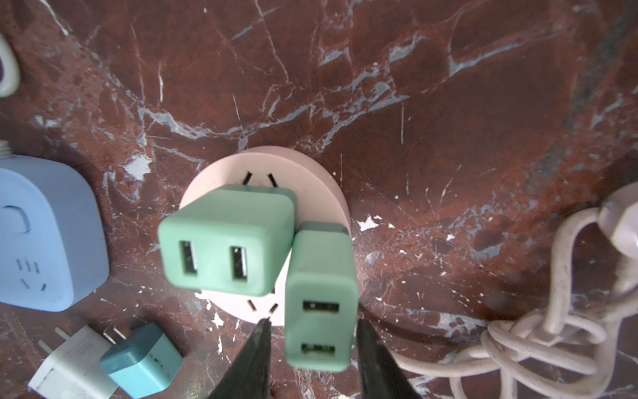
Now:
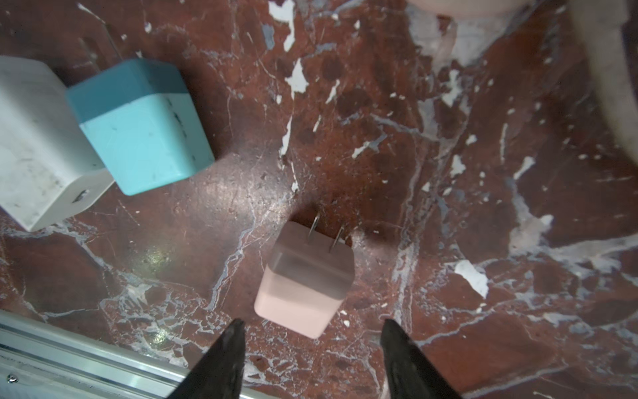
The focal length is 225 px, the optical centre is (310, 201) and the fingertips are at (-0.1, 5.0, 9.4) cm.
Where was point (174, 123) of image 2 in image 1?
[155, 365]
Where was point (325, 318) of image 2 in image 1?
out of view
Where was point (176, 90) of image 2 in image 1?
[154, 342]
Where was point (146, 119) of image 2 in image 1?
[140, 370]
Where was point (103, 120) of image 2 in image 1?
[119, 372]
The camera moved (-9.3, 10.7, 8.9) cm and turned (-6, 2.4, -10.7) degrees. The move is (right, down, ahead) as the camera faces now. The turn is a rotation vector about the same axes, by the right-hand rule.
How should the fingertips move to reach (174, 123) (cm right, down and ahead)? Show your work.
Match in image 1: (155, 365)
Lens distortion: small, but non-square pixels can throw off triangulation
Depth by eye ≈ 9.3 cm
Right of the camera ≈ -5.6 cm
Down from the camera ≈ -3.0 cm
From the fingertips = (right, down, depth) − fingertips = (-5.6, -3.0, 9.3) − (-0.1, 5.0, 9.4) = (-5.5, -8.0, -0.1) cm
Between the fingers? no
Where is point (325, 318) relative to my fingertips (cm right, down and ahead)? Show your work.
Match in image 1: out of view, so can't triangulate
Depth by eye ≈ 11.3 cm
Right of the camera ≈ 0.7 cm
Down from the camera ≈ 5.5 cm
From the fingertips = (right, down, depth) − fingertips = (0.7, 5.5, 11.3) − (-0.1, 5.0, 9.4) = (0.8, 0.5, 1.9) cm
Between the fingers? maybe
